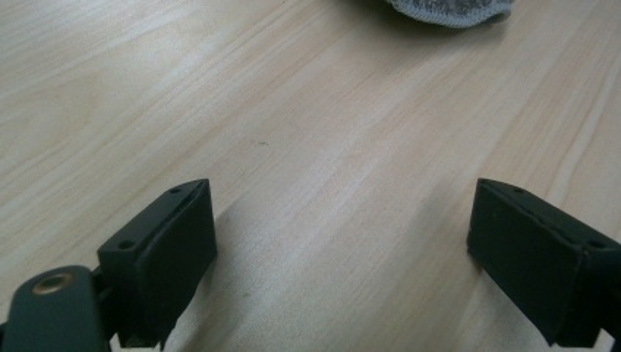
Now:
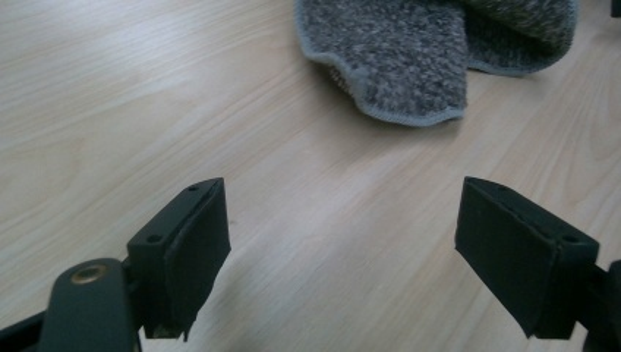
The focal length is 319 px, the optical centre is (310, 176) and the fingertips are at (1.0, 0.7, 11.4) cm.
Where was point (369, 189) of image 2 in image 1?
[410, 100]
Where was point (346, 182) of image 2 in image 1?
[383, 95]
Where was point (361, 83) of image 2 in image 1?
out of view
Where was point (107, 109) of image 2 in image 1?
[116, 45]
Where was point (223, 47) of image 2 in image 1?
out of view
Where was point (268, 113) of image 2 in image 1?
[289, 33]
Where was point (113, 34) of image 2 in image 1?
out of view
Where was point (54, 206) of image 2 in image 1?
[75, 142]
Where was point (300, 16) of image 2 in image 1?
out of view
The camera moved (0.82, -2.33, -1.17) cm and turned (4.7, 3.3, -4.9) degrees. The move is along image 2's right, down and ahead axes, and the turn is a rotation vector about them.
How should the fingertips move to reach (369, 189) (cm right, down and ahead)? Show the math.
Same point in image 1: (410, 100)
Lens distortion: small
Corrected for the turn = (410, 100) rotated by (-4.7, -3.3, 4.9) degrees = (394, 136)
Parallax in y = 136 - 189 = -53 px
Pixels from centre = 136 - 176 = -40 px
Depth = (focal length * move down - pixels from centre * move ahead) / parallax = (319 * (-2.33) - (-40) * (-1.17)) / (-53) = (-743.27 - 46.8) / (-53) = -790.07 / (-53) = 14.9 cm
Right of the camera = (x - centre x) * depth / focal length = (369 - 310) * 14.9 / 319 = 2.8 cm
Down from the camera = (y - centre y) * depth / focal length = (189 - 176) * 14.9 / 319 = 0.6 cm
From the fingertips = (right, down, depth) - fingertips = (2.8, 0.6, 14.9) - (1.0, 0.7, 11.4) = (1.8, -0.1, 3.5) cm
If I closed now, would that point be between the fingertips? no
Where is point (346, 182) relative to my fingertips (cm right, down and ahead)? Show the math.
Same point in image 1: (383, 95)
Lens distortion: small
Corrected for the turn = (383, 95) rotated by (-4.7, -3.3, 4.9) degrees = (368, 129)
Parallax in y = 129 - 182 = -53 px
Pixels from centre = 129 - 176 = -47 px
Depth = (focal length * move down - pixels from centre * move ahead) / parallax = (319 * (-2.33) - (-47) * (-1.17)) / (-53) = (-743.27 - 54.99) / (-53) = -798.26 / (-53) = 15.1 cm
Right of the camera = (x - centre x) * depth / focal length = (346 - 310) * 15.1 / 319 = 1.7 cm
Down from the camera = (y - centre y) * depth / focal length = (182 - 176) * 15.1 / 319 = 0.3 cm
From the fingertips = (right, down, depth) - fingertips = (1.7, 0.3, 15.1) - (1.0, 0.7, 11.4) = (0.7, -0.4, 3.7) cm
If I closed now, would that point be between the fingertips? no
